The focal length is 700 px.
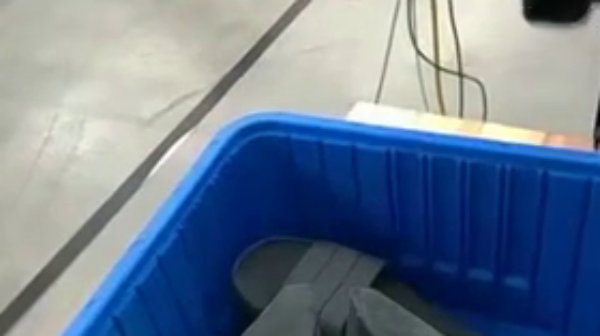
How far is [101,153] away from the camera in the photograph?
257.7cm

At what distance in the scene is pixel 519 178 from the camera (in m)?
0.53

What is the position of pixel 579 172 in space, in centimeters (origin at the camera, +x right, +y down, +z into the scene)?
(20.0, 0.4, 50.7)

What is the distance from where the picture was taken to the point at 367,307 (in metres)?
0.10

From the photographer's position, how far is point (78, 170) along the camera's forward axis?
2509 millimetres

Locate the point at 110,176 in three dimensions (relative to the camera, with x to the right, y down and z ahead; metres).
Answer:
(-0.679, 0.032, 2.449)

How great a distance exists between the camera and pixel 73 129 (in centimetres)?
272.1

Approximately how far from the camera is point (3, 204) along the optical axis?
240.4cm

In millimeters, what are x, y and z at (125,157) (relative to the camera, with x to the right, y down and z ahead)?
(-646, -38, 2531)

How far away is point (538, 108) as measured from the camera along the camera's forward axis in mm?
2386

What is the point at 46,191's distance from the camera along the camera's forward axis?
2.43 metres

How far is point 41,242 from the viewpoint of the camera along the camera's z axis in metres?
2.21
